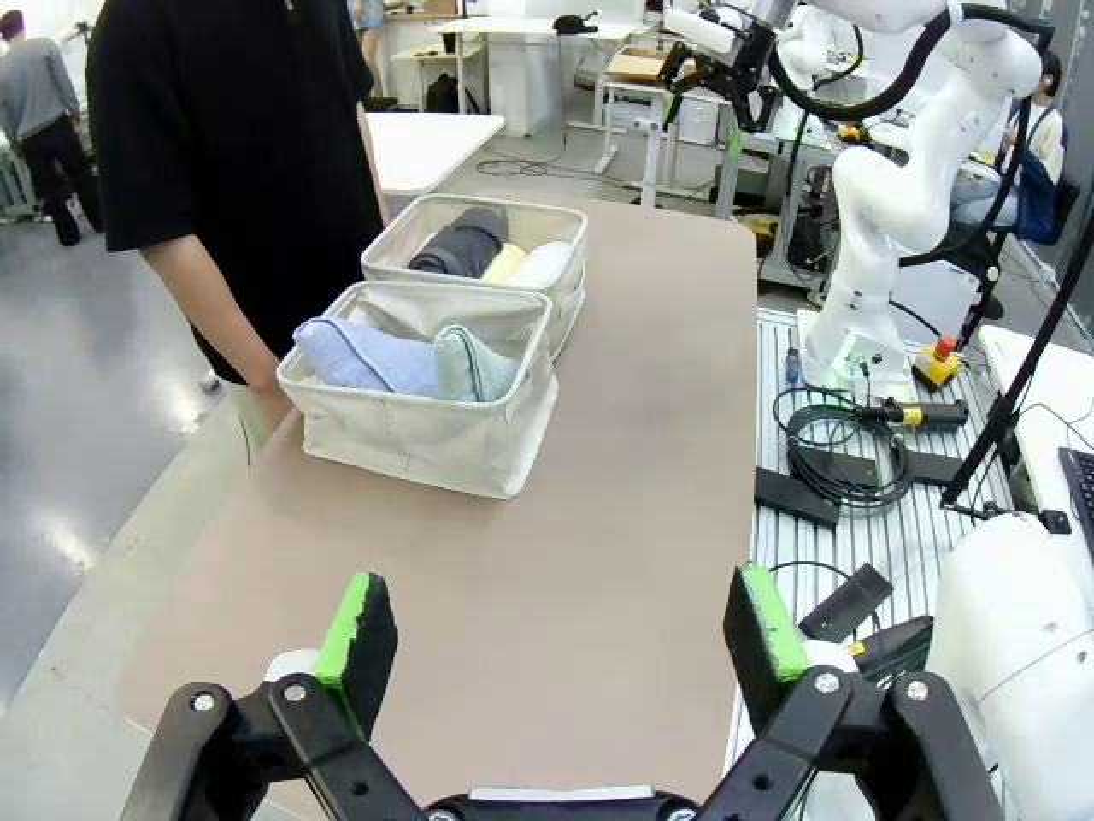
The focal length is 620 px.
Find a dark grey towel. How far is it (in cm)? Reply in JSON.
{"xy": [465, 247], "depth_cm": 82.0}
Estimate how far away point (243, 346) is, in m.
0.765
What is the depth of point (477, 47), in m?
3.808
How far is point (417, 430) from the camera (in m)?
0.634
